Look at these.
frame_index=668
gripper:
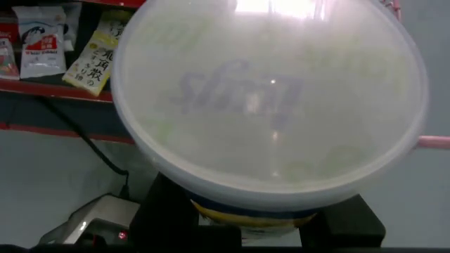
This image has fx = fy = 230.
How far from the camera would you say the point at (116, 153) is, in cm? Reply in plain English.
112.2 centimeters from the camera.

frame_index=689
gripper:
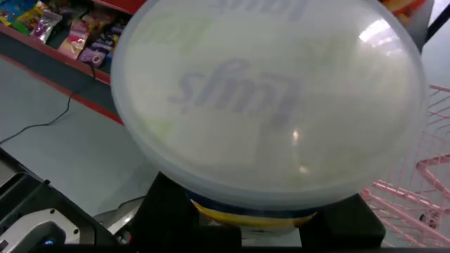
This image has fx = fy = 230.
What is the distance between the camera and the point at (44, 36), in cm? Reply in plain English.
I'd say 96.4 centimeters.

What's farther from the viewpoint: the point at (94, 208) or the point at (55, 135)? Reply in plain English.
The point at (55, 135) is further away.

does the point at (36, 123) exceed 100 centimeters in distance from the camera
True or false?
True.

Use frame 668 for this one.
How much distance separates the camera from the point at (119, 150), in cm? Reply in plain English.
112.5 centimeters, roughly.

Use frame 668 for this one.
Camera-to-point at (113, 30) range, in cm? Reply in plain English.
It's 74.3 centimeters away.

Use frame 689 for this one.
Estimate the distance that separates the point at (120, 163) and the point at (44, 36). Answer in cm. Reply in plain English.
67.0 centimeters

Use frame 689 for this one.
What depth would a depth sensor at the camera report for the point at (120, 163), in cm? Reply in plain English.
I'd say 123.6 centimeters.

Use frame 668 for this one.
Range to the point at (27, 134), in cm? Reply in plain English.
112.3 centimeters, roughly.

